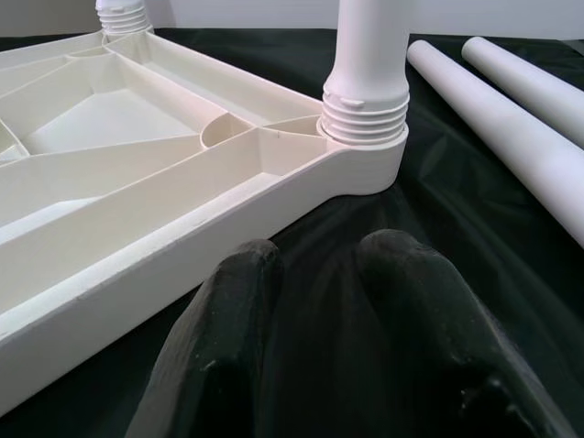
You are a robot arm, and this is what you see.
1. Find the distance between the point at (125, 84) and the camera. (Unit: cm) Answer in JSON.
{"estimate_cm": 32.0}
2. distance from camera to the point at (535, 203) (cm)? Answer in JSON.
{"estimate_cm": 19.3}
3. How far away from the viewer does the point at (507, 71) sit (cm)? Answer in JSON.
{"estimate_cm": 28.6}
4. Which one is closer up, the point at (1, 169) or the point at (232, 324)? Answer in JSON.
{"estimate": "point at (232, 324)"}
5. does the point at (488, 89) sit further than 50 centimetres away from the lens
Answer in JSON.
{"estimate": false}
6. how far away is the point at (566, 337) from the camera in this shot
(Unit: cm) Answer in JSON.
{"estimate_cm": 13.1}
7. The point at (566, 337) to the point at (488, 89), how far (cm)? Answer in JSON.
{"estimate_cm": 17.9}
